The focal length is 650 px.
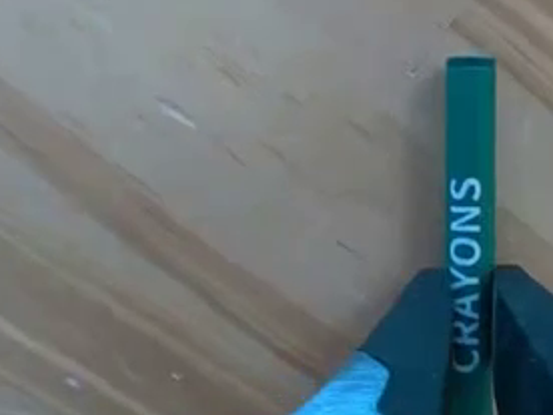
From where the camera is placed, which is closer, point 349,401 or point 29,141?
point 349,401

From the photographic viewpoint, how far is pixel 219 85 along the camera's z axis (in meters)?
0.108

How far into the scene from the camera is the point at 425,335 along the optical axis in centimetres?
7.7

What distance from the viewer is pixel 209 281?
112 millimetres

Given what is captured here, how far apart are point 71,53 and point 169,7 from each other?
1.7 cm

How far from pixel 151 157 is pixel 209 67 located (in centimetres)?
1.7

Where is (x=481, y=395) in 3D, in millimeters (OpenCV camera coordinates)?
(31, 29, 96)

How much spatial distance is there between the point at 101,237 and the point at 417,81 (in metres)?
0.058

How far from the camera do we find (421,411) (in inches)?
2.38

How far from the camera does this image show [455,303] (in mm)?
95

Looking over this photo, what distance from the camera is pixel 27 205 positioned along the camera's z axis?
11.6 centimetres

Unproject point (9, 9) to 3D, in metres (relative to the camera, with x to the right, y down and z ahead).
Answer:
(-0.041, -0.032, 0.112)

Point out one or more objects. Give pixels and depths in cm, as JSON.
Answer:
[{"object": "green crayon", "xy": [471, 203], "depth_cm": 9.4}]

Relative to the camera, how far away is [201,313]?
0.113m

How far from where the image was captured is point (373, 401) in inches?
2.48

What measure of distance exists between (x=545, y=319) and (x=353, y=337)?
38 millimetres

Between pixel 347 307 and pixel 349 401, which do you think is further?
pixel 347 307

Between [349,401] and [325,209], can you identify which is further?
[325,209]
